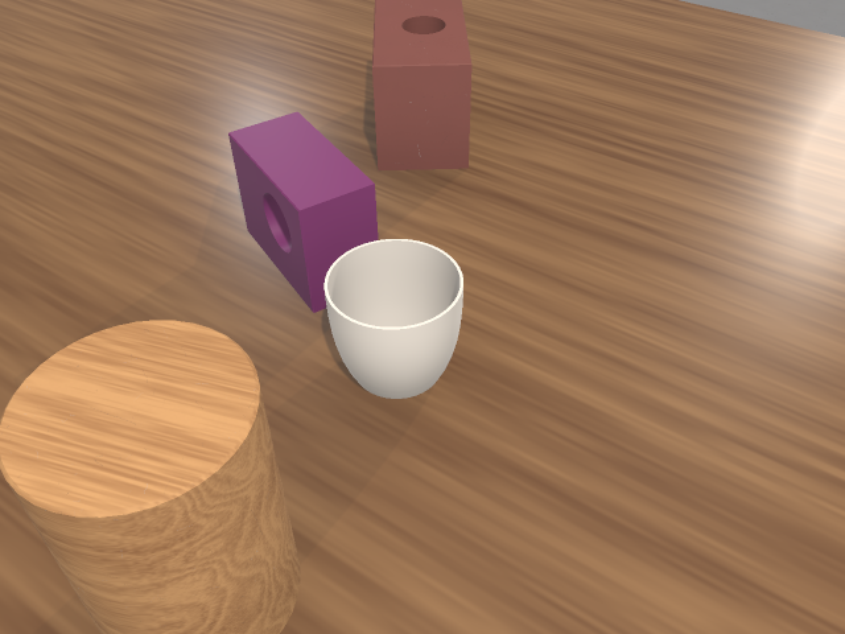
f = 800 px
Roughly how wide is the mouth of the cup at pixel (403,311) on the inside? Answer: about 4.4 cm
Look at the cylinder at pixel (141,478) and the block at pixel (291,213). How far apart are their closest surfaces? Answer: about 8.9 cm
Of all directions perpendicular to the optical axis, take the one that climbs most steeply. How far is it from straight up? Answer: about 43°
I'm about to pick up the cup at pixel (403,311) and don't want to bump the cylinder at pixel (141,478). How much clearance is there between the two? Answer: about 5.1 cm
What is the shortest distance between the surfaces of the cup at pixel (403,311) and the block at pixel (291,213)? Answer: about 1.9 cm
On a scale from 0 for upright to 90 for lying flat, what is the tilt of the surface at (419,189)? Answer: about 90°
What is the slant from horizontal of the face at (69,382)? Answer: about 0°
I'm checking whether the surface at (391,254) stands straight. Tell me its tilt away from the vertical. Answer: about 1°
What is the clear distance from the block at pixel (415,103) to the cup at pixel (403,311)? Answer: about 10.6 cm
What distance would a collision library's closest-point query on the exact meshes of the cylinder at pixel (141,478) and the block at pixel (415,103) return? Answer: about 19.1 cm
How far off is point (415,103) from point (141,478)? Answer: about 24.5 cm
